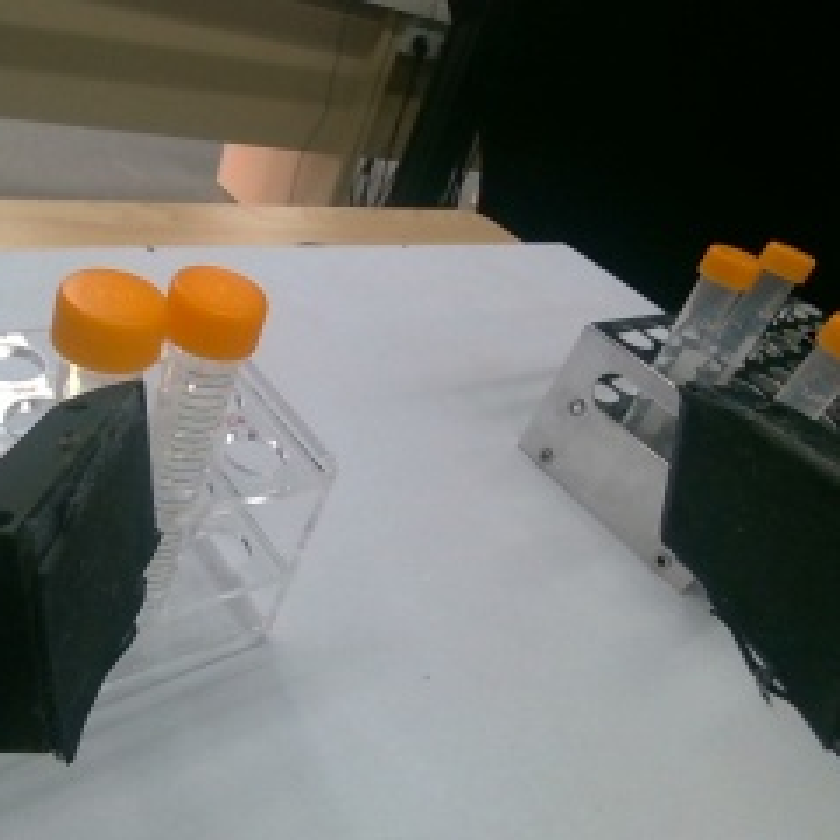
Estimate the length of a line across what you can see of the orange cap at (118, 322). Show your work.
True size ≈ 2.0 cm
Endpoints: (54, 322), (166, 322)
Size in pixels = 166 - 54 = 112 px
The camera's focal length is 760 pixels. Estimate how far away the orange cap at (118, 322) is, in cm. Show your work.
Depth = focal length × true size / size in pixels = 760 × 2.0 / 112 = 13.6 cm
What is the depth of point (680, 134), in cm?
116.7
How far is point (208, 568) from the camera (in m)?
0.215
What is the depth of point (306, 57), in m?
1.648
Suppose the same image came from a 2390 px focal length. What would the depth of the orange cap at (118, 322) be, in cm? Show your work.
Depth = focal length × true size / size in pixels = 2390 × 2.0 / 112 = 42.7 cm
